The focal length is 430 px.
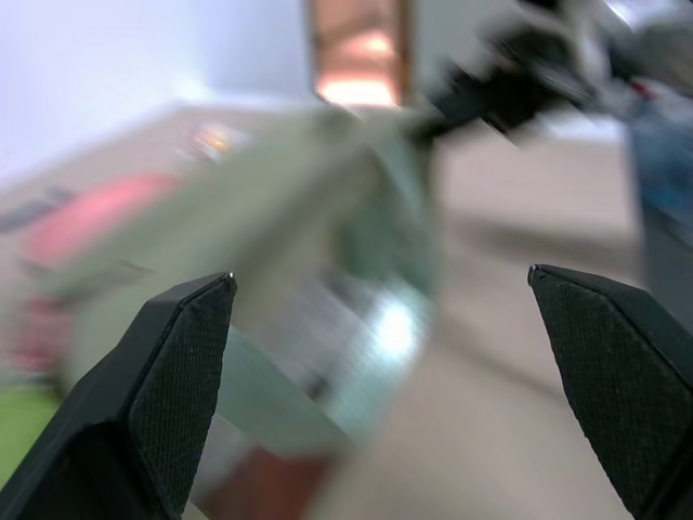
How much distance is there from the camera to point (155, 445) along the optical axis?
0.203 feet

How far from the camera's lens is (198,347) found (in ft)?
0.260

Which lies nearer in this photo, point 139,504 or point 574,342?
point 139,504

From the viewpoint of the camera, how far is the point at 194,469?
75mm

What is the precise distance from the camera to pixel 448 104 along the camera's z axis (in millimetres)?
260

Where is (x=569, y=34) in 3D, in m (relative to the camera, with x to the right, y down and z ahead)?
(0.122, -0.125, 0.232)

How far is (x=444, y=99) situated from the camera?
262mm

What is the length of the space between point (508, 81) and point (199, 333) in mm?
243

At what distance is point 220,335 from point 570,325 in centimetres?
7.3

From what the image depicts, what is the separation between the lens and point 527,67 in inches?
9.67

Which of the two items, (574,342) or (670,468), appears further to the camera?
(574,342)

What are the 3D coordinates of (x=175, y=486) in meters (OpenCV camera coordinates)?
(-0.027, 0.036, 0.067)

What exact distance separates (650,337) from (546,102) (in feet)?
0.759

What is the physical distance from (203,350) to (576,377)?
7.3cm

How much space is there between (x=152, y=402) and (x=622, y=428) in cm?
7.4

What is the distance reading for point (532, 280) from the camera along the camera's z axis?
10.6cm

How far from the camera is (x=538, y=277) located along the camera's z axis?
10.1cm

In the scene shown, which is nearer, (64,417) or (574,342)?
(64,417)

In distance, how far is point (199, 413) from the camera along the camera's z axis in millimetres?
77

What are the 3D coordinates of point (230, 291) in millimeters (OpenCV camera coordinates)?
(-28, 7, 102)
